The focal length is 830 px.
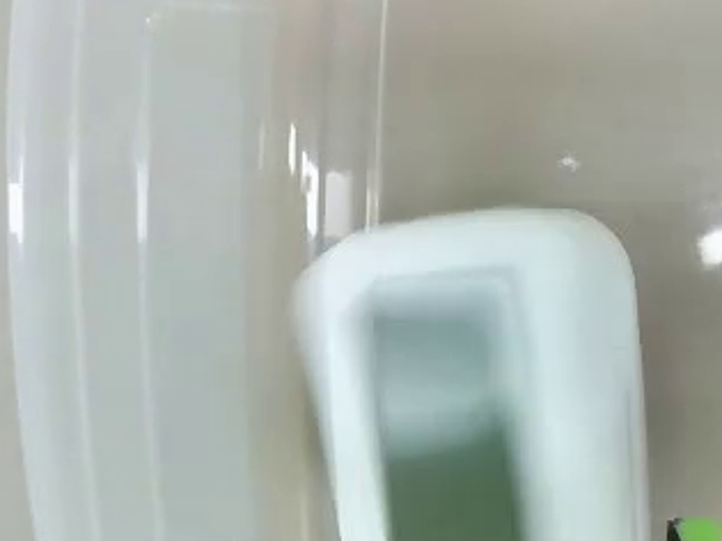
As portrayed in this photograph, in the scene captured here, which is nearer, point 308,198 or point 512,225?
point 512,225

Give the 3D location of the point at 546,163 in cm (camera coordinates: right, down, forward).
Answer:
(5.4, -3.1, 23.6)

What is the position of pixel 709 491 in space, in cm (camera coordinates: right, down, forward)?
(10.5, 6.6, 22.9)

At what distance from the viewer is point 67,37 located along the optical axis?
0.176 metres

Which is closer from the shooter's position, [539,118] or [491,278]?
[491,278]

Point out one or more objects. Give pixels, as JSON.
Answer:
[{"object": "clear tub", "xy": [118, 225]}, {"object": "white clock", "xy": [475, 455]}]

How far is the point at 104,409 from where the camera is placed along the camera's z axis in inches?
7.73

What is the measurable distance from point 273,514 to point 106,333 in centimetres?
9.9

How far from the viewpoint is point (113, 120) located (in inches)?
7.57

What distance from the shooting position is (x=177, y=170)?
0.214 metres

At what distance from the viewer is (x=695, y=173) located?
0.725 feet

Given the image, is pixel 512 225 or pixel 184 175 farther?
pixel 184 175

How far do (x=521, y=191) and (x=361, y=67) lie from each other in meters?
0.062

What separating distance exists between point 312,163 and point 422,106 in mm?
38

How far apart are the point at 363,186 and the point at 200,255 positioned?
0.057m

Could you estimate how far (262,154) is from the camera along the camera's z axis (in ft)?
0.802

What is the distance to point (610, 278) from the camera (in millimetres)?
178

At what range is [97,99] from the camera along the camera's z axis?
7.37 inches
